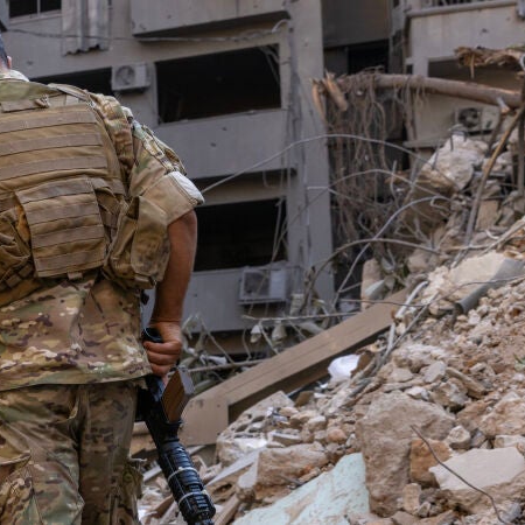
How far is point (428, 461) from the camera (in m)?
4.340
